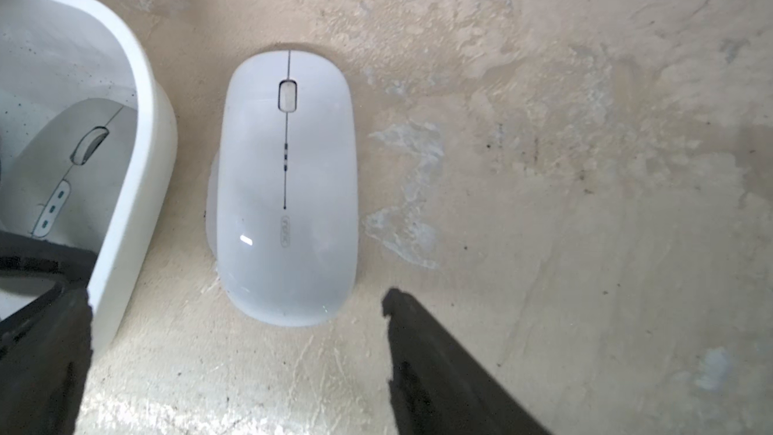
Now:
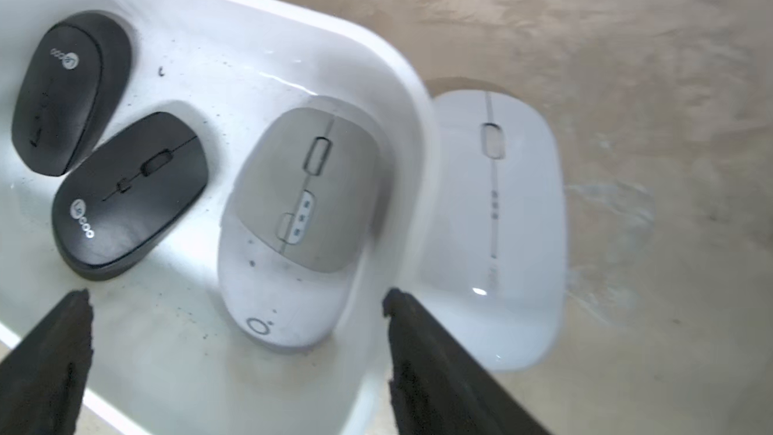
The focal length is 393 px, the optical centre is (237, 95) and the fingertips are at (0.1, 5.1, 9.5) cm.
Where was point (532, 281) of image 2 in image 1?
[324, 227]
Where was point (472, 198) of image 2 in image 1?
[270, 152]
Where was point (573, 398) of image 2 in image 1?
[384, 342]
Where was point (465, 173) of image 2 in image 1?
[265, 129]
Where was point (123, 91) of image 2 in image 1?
out of view
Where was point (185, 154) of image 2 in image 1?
out of view
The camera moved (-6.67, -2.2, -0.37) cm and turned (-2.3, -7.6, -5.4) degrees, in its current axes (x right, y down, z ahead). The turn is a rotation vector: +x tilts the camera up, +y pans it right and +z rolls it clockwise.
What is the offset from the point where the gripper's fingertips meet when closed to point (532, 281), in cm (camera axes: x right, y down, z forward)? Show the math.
Match in image 1: (324, 227)
Lens distortion: small
With the camera's turn undone = (324, 227) rotated by (2.3, 7.6, 5.4) degrees = (366, 224)
Parallax in x = 366 − 532 = -166 px
Pixels from centre = 366 − 237 = 129 px
Depth = (focal length × move right − pixels from centre × move ahead) / parallax = (393 × (-6.67) − 129 × (-0.37)) / (-166) = (-2621.31 − (-47.73)) / (-166) = -2573.58 / (-166) = 15.5 cm
Right of the camera ≈ 11.7 cm
Down from the camera ≈ 6.9 cm
Offset = (right, down, depth) − fingertips = (11.7, 6.9, 15.5) − (0.1, 5.1, 9.5) = (11.6, 1.8, 6.0) cm
Between the fingers? no
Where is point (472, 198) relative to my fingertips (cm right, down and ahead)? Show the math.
Match in image 1: (270, 152)
Lens distortion: small
With the camera's turn undone = (270, 152) rotated by (2.3, 7.6, 5.4) degrees = (318, 142)
Parallax in x = 318 − 472 = -154 px
Pixels from centre = 318 − 237 = 81 px
Depth = (focal length × move right − pixels from centre × move ahead) / parallax = (393 × (-6.67) − 81 × (-0.37)) / (-154) = (-2621.31 − (-29.97)) / (-154) = -2591.34 / (-154) = 16.8 cm
Right of the camera ≈ 10.1 cm
Down from the camera ≈ 4.1 cm
Offset = (right, down, depth) − fingertips = (10.1, 4.1, 16.8) − (0.1, 5.1, 9.5) = (10.0, -1.0, 7.3) cm
Between the fingers? no
